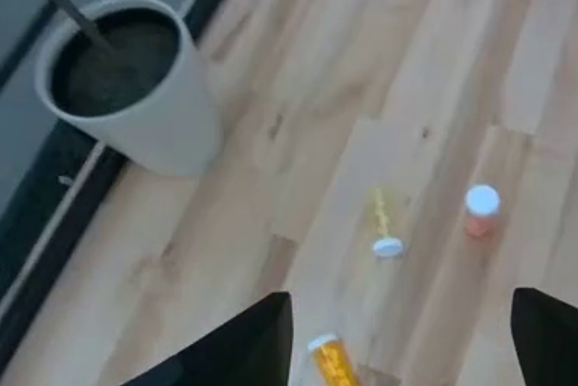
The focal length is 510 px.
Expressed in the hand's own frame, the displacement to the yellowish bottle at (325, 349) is 3 centimetres left, 19 centimetres down and 27 centimetres forward.
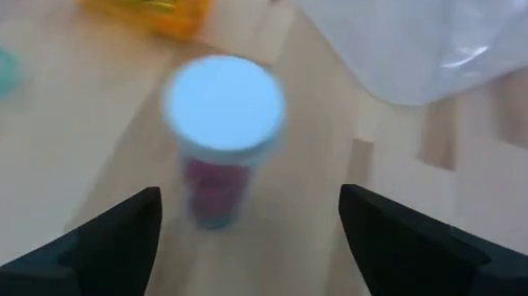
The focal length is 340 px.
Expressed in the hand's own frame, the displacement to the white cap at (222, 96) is 1 centimetre left, 4 centimetres up and 2 centimetres back.
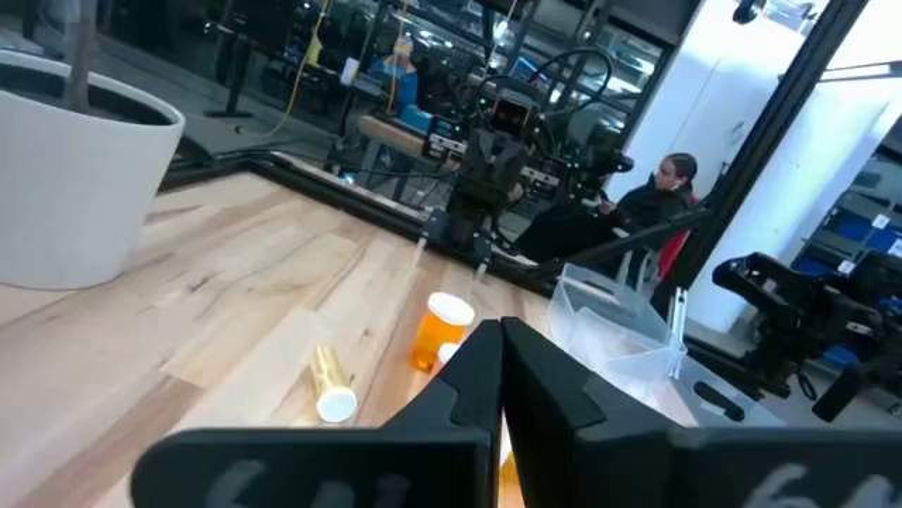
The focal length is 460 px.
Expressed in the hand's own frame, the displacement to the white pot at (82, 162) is 25 centimetres left, 1 centimetre up and 20 centimetres forward.
